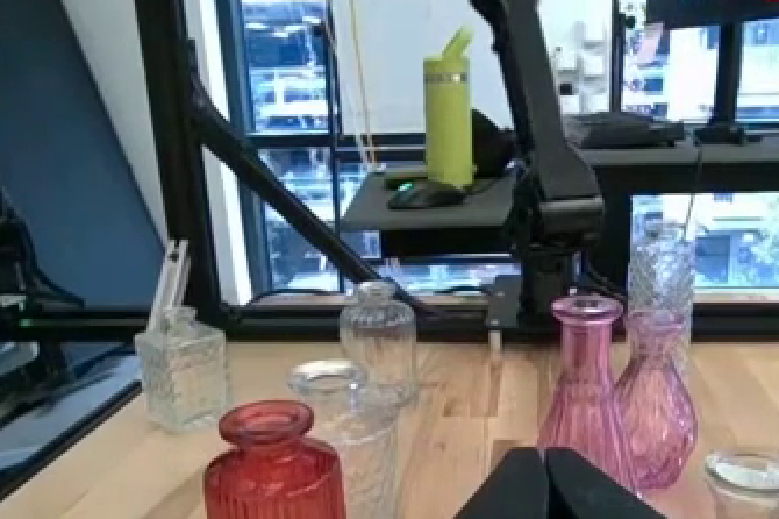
- Is it true that advancing the gripper 5.9 centimeters would make its fingertips undershoot the red vase at (270,485)? True or false?
- True
- gripper needs to line up with the ribbed pink vase at (582,424) — move left or right?
- Right
- Could you check whether the red vase at (270,485) is right or left of the gripper in this image?
- Left
